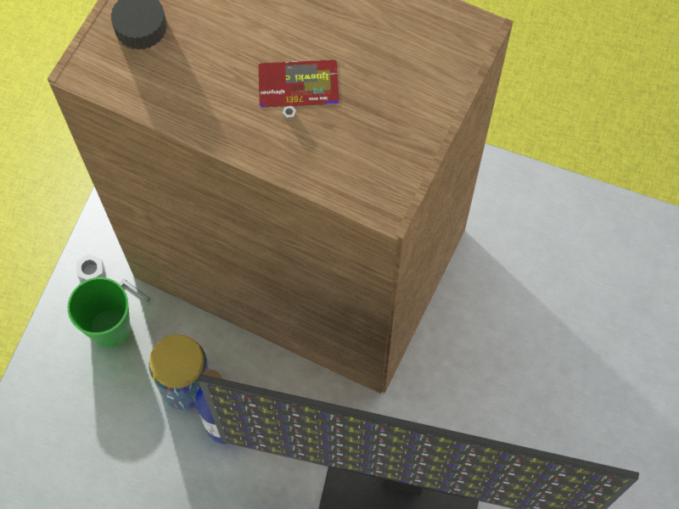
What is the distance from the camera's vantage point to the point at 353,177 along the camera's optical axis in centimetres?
136.0

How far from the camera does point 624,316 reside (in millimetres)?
1946

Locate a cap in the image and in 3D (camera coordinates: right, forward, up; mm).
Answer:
(138, 23), at (-218, 1400, 251)

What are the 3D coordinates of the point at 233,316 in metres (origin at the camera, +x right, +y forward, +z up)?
(-0.156, 1.899, -0.091)

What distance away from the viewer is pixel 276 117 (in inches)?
54.56

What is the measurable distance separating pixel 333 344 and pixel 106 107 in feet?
1.793

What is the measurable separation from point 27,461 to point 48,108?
1.113m

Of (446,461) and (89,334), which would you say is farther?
(89,334)

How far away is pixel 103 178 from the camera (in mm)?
1610

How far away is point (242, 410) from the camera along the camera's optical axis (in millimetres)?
1558

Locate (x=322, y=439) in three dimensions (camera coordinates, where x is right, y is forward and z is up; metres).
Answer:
(-0.022, 1.608, -0.231)

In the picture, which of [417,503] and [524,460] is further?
[417,503]

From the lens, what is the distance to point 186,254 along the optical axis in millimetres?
1735

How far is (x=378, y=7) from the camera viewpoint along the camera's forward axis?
1.435 m

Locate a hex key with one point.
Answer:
(134,289)

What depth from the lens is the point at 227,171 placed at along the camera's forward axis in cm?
138.7

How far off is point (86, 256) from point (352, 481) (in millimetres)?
528

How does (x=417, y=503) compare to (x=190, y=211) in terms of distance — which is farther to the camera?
(x=417, y=503)

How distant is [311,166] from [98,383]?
69.7 cm
